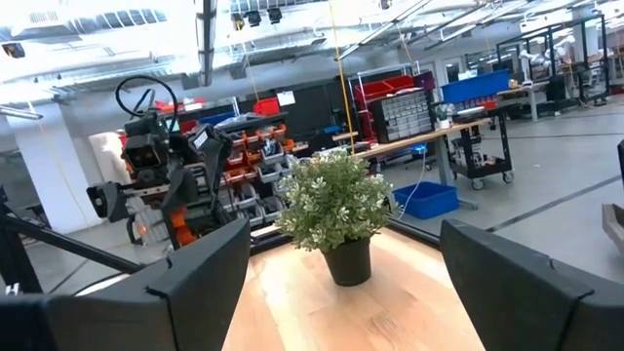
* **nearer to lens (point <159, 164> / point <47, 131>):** point <159, 164>
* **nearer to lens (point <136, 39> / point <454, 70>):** point <136, 39>
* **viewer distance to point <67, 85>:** 4.69m
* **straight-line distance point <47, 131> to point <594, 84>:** 8.56m
